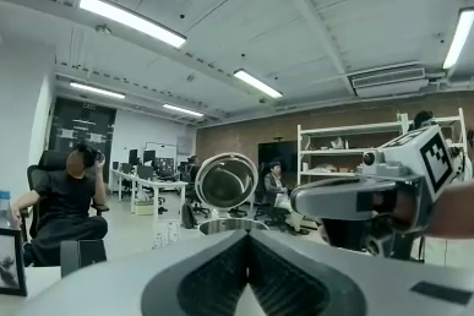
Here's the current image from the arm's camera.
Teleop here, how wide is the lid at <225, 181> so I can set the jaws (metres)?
0.132 metres

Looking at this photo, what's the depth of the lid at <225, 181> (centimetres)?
38.4 centimetres

